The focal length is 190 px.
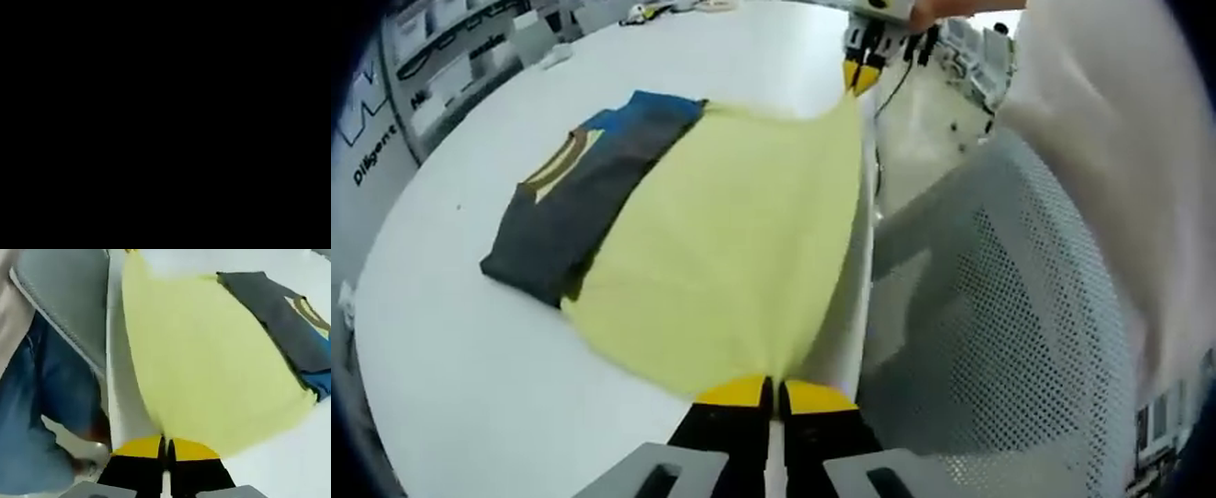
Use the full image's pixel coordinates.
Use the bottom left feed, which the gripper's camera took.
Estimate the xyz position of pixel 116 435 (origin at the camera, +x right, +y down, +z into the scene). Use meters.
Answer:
(-0.051, 0.066, 0.193)

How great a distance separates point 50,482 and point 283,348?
48.8 centimetres

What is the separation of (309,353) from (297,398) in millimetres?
93

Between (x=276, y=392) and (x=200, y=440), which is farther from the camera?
(x=276, y=392)

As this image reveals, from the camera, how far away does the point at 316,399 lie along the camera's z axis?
0.655ft

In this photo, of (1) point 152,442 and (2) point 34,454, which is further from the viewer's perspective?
(2) point 34,454

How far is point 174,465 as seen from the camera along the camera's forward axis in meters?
0.085

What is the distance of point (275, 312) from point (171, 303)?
0.200 m

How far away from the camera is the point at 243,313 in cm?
31.3

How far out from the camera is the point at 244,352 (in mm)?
258

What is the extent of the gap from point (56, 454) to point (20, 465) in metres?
0.126

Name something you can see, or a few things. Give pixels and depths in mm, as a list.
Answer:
- yellow garment [208,357]: 254 mm

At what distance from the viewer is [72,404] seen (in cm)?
40.1

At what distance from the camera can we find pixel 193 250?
53.1 cm

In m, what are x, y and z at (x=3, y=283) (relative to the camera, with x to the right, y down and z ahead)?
(-0.171, -0.086, 0.134)

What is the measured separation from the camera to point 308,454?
0.164m

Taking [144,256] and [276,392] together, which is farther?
[144,256]

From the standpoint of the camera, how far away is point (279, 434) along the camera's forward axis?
0.185 meters
